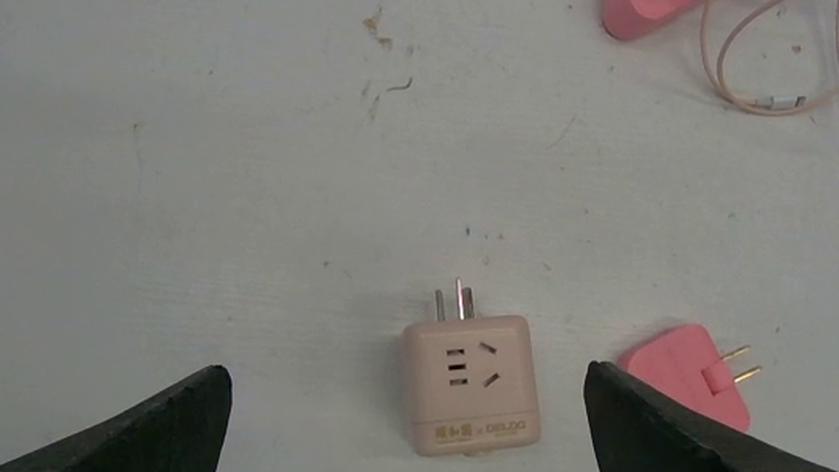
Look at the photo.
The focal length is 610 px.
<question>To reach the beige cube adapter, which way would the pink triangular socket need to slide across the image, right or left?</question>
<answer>left</answer>
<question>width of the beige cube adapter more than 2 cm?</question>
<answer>yes</answer>
